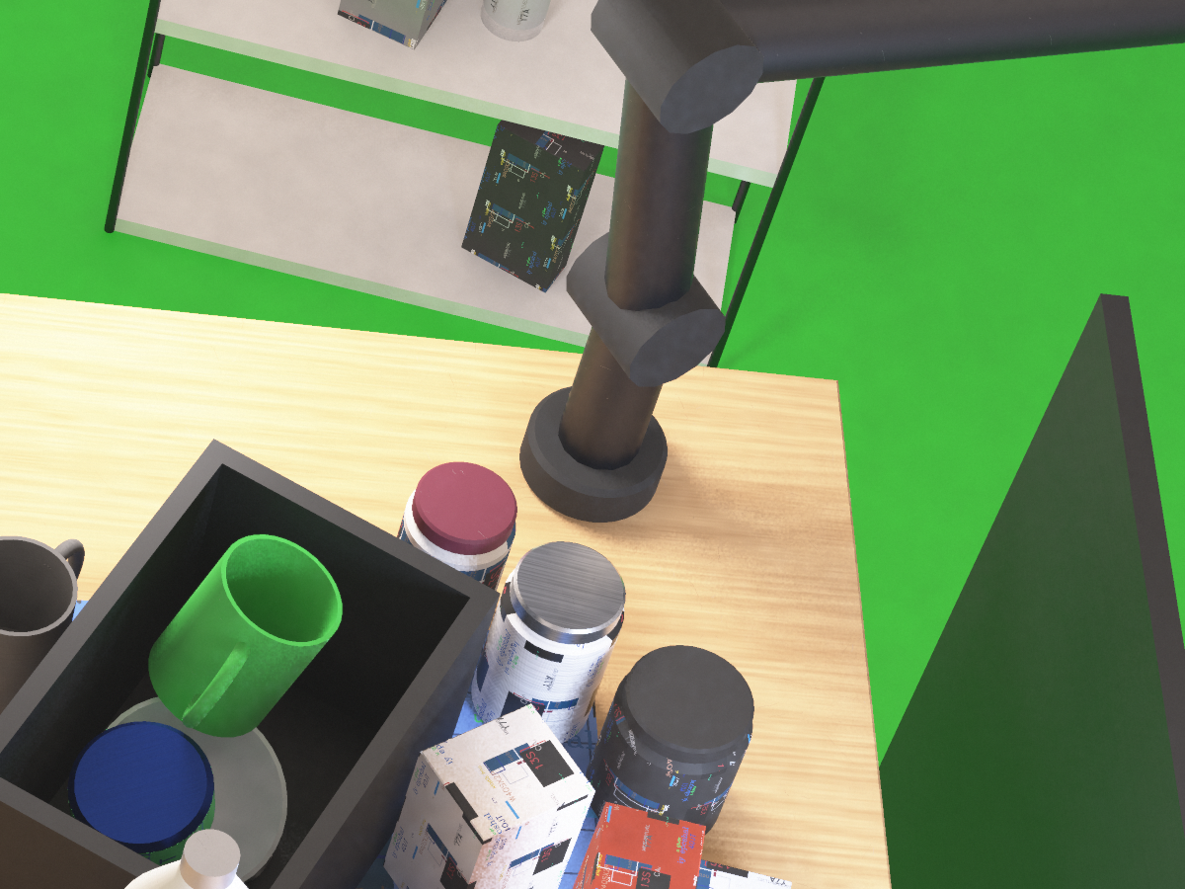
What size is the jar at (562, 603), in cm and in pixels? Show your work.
True span ~ 10.3 cm
Opposite edges: (530, 702), (582, 546)
Span in the image = sqrt((582 - 530)**2 + (702 - 546)**2) = 164 px
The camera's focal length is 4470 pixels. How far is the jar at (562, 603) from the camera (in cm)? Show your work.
Distance = focal length * true span / span in the image = 4470 * 10.3 / 164 = 280.7 cm
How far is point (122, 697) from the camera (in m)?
2.773
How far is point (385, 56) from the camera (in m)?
3.896
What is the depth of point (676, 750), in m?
2.723
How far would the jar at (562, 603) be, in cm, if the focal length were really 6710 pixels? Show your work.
Distance = focal length * true span / span in the image = 6710 * 10.3 / 164 = 421.4 cm
